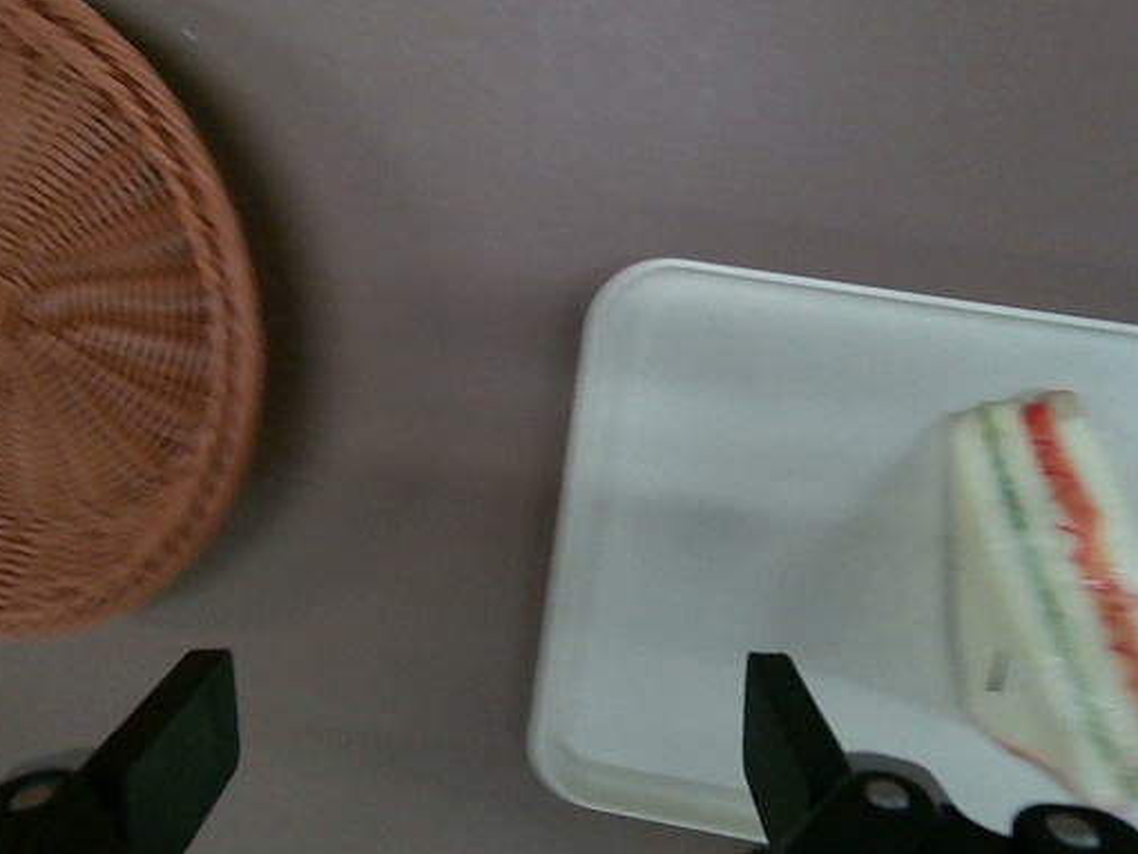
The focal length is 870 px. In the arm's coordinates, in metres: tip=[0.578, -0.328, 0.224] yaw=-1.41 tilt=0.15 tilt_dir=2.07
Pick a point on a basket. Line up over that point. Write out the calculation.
Basket: at (21, 286)
Where the gripper would land: (603, 399)
Gap right in the image ≈ -0.260 m
Gap up in the image ≈ 0.049 m
Image right, in the arm's axes = (cos(yaw), sin(yaw)) = (cos(-1.41), sin(-1.41)) = (0.160, -0.987)
Image up, in the arm's axes = (-sin(yaw), cos(yaw)) = (0.987, 0.160)
Move = gap right × image right + gap up × image up = -0.260 × (0.160, -0.987) + 0.049 × (0.987, 0.160) = (0.007, 0.264) m
Target = tip + move = (0.578, -0.328) + (0.007, 0.264) = (0.585, -0.064) m
Distance to move = √(0.007² + 0.264²) = 0.264 m
Lined up before moving (within 0.02 m)? 0.264 ≥ 0.02, so no
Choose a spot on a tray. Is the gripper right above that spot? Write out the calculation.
Tray: at (735, 507)
Where the gripper would land: (603, 399)
Gap right in the image ≈ 0.058 m
Gap up in the image ≈ -0.048 m
Image right, in the arm's axes = (cos(yaw), sin(yaw)) = (cos(-1.41), sin(-1.41)) = (0.160, -0.987)
Image up, in the arm's axes = (-sin(yaw), cos(yaw)) = (0.987, 0.160)
Move = gap right × image right + gap up × image up = 0.058 × (0.160, -0.987) + (-0.048) × (0.987, 0.160) = (-0.038, -0.065) m
Target = tip + move = (0.578, -0.328) + (-0.038, -0.065) = (0.540, -0.393) m
Distance to move = √((-0.038)² + (-0.065)²) = 0.075 m
Lined up (within 0.02 m)? 0.075 ≥ 0.02, so no
